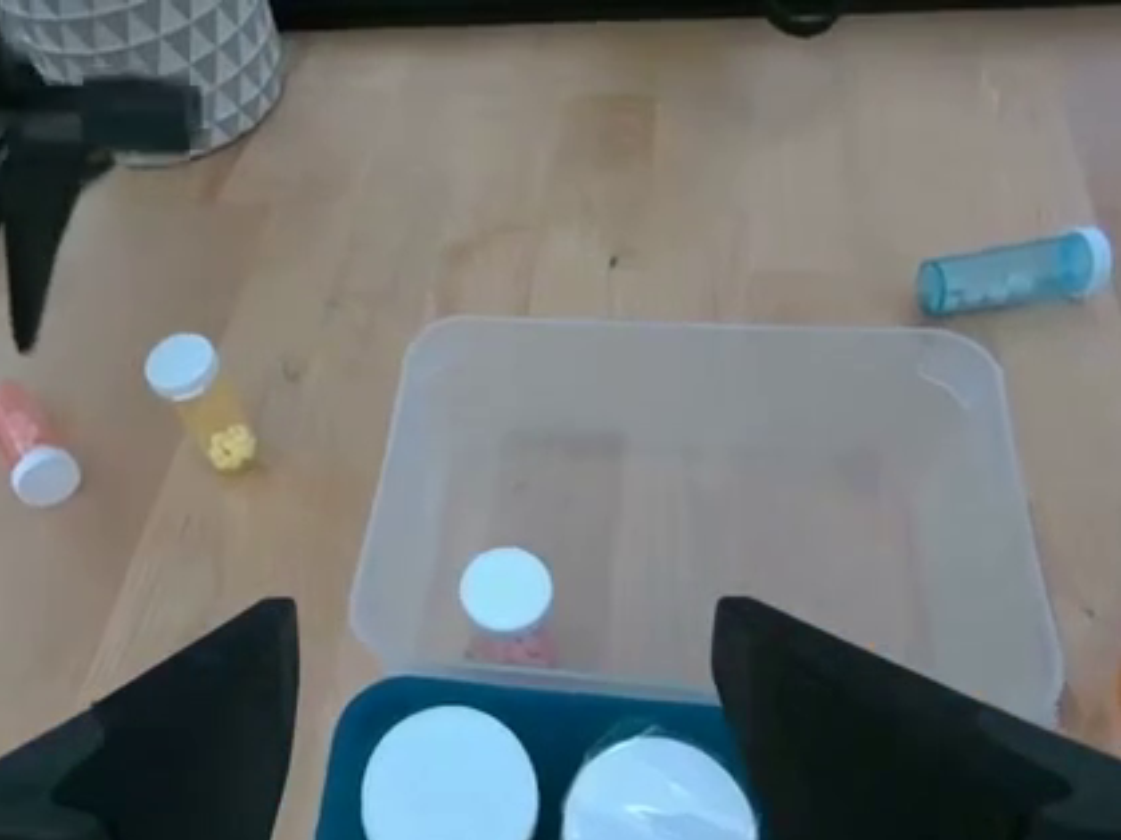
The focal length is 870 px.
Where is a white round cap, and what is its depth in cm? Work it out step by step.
Position in the image: (453, 785)
Edge pixels: (362, 801), (539, 801)
Size in pixels = 539 - 362 = 177 px
Real size ≈ 4.4 cm
Depth = focal length * real size / size in pixels = 870 * 4.4 / 177 = 21.6 cm
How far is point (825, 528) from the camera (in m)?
0.310
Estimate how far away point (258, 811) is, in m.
0.089
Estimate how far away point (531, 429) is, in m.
0.350
